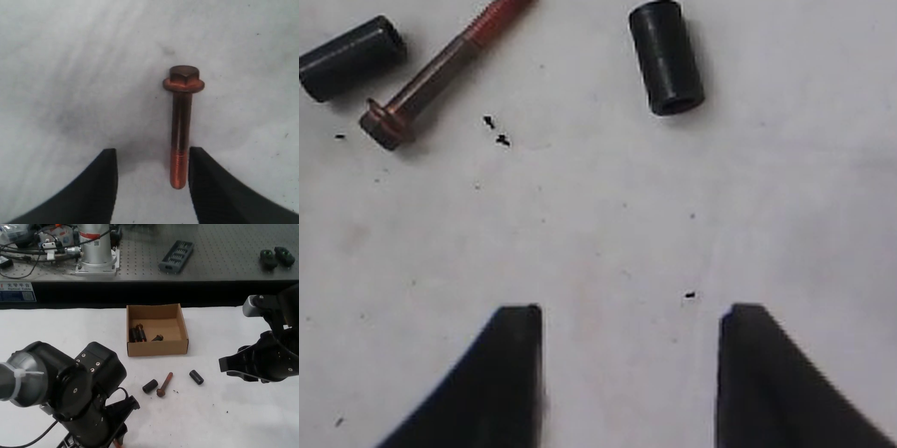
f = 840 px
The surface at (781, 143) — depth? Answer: 26.0cm
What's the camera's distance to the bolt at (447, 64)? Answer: 27.9cm
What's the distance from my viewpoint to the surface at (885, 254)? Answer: 24.9cm
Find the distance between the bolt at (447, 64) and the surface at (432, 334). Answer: 8.8cm
